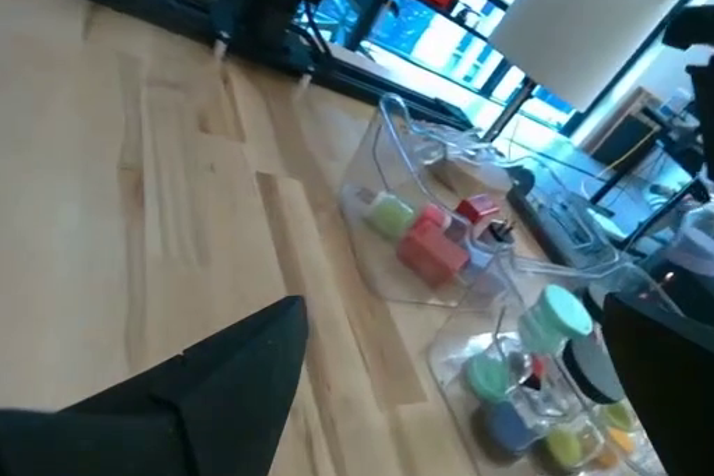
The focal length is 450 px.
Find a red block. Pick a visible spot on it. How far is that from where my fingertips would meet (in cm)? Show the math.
Where the fingertips would meet: pixel (465, 310), depth ≈ 10.9 cm
Red block: pixel (433, 256), depth ≈ 41.8 cm
Ahead = object depth - fingertip depth = 41.8 - 10.9 = 30.9 cm
Right of the fingertips ≈ 0.0 cm
Down from the fingertips ≈ 0.3 cm
Straight-line distance = √(ahead² + right² + down²) = √(30.9² + 0.0² + 0.3²) = 30.9 cm
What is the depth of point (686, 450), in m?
0.08
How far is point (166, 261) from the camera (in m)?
0.28
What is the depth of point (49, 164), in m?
0.28
